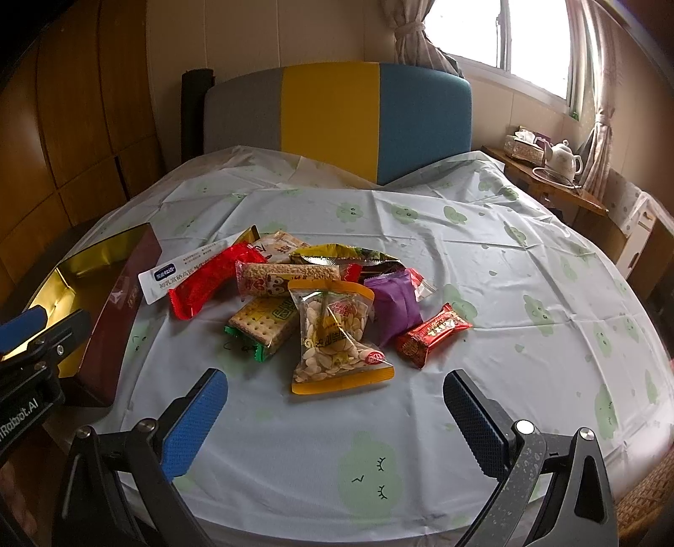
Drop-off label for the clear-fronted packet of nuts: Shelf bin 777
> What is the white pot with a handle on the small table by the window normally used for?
Holding and pouring tea
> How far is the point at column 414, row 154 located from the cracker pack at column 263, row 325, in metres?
0.930
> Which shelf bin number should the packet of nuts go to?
Shelf bin 777
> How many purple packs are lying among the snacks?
There is one purple pack.
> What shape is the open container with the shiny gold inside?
Rectangular box
